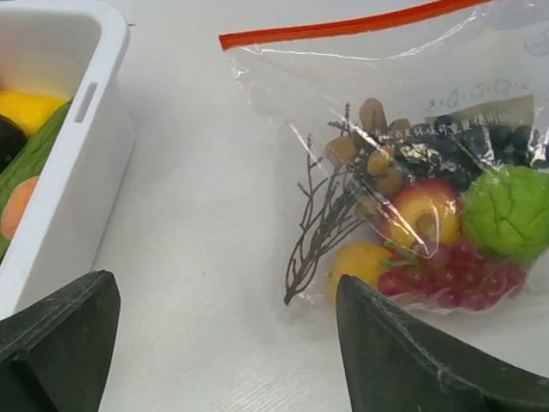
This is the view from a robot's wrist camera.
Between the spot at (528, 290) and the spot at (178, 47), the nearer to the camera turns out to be the spot at (528, 290).
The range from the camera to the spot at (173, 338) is 0.432 metres.
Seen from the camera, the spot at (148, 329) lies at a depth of 0.437 metres.
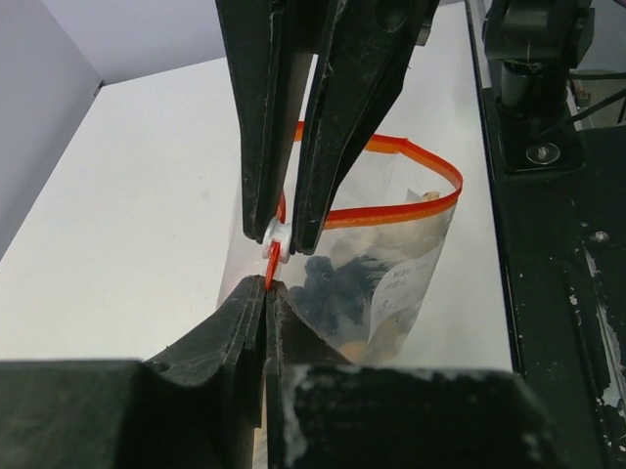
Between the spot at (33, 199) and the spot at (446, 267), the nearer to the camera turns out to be the spot at (446, 267).
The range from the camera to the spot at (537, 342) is 0.358 metres.
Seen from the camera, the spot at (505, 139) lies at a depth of 0.471 metres.
